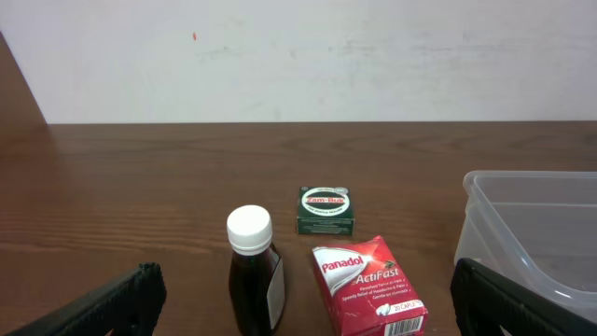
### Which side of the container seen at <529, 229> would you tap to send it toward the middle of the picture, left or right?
right

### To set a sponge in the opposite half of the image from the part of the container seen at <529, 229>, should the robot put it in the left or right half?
left

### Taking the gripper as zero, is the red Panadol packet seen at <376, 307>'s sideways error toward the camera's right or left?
right

